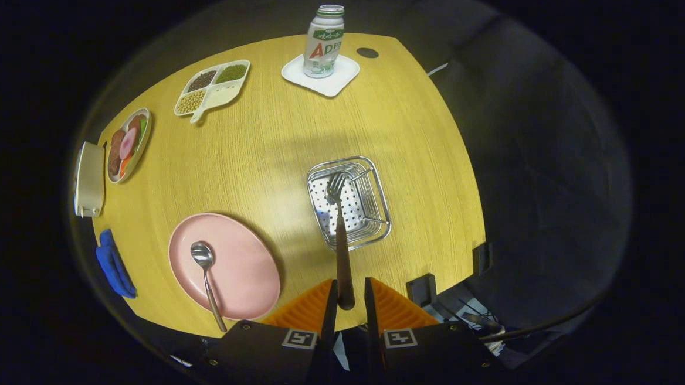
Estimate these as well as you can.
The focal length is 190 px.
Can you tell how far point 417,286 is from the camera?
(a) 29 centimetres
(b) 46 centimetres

a

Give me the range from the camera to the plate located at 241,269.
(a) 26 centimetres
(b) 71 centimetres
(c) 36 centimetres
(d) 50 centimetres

a

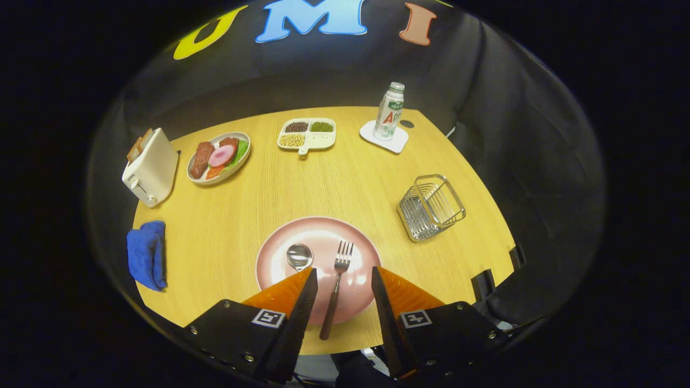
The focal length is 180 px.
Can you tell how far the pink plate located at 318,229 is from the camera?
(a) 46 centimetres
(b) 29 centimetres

b

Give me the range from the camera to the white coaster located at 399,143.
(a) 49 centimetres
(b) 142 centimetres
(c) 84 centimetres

a

